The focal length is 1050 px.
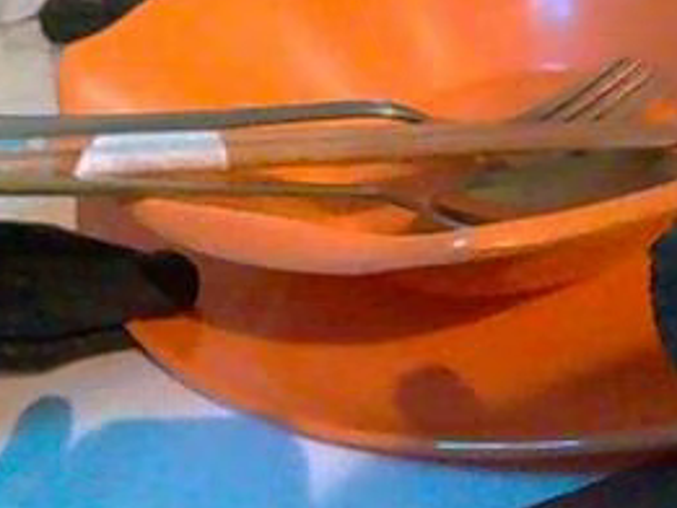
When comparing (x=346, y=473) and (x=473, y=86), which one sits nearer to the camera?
(x=346, y=473)

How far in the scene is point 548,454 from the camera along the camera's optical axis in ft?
0.664

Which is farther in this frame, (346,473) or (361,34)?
(361,34)

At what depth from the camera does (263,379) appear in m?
0.241

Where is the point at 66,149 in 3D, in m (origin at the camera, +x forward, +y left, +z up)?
(0.203, 0.054, 0.021)

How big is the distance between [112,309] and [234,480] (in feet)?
0.212

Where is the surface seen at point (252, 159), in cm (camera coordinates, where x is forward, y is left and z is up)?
(21.7, 1.8, 2.0)

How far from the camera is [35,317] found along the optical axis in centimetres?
25.1

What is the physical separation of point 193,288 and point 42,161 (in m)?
0.078

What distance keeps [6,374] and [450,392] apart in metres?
0.120

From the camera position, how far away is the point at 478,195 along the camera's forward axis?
0.230m

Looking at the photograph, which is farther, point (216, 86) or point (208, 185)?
point (216, 86)

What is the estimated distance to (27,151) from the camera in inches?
7.80

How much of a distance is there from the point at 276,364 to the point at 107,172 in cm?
6.7

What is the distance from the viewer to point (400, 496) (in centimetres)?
20.3

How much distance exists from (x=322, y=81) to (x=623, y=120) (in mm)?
92

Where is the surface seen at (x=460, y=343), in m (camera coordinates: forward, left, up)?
(0.239, -0.027, -0.020)

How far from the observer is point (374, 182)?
0.227 metres

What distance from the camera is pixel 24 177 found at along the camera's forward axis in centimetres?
19.4

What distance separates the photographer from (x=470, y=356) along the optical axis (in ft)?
0.765

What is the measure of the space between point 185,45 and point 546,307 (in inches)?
4.89
